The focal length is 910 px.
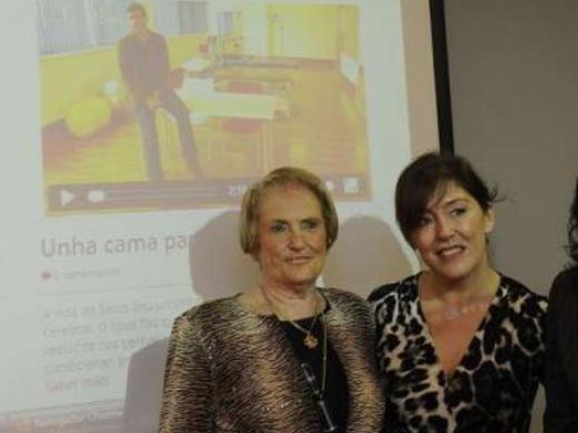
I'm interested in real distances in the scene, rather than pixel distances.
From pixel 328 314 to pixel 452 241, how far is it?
0.33m

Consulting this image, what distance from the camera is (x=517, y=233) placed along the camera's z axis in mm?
2958

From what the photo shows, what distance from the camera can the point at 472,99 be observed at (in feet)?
9.58

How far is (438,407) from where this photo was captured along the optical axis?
182cm

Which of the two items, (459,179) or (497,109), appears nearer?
(459,179)

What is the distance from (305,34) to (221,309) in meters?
0.87

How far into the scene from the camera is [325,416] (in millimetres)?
1906

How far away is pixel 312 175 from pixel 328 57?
548mm

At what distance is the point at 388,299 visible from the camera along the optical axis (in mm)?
2014

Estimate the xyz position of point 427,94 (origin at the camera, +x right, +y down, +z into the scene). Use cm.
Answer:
(39, -35, 256)

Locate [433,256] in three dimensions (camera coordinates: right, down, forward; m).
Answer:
(0.30, 0.08, 1.89)

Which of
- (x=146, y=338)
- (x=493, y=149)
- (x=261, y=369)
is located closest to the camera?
(x=261, y=369)

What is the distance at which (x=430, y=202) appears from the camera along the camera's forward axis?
188 cm

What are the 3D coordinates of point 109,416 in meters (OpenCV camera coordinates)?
(-0.44, 0.50, 2.27)

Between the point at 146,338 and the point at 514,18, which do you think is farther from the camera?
the point at 514,18

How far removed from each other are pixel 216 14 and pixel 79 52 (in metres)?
0.37

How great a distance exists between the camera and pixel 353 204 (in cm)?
248

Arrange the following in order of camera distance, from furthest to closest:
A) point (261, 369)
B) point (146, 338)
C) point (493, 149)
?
point (493, 149) > point (146, 338) > point (261, 369)

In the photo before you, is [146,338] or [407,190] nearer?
[407,190]

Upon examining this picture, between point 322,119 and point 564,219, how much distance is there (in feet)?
3.37

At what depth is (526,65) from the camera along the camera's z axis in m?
2.98

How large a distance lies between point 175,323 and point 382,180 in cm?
82

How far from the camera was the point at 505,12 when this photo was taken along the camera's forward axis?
117 inches
